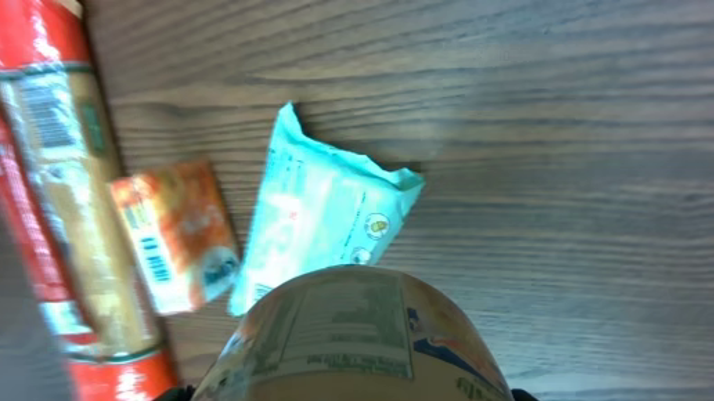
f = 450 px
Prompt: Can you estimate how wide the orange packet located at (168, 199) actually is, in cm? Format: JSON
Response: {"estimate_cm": 5.4}

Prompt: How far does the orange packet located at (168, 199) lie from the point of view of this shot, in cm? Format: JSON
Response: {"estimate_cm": 22.3}

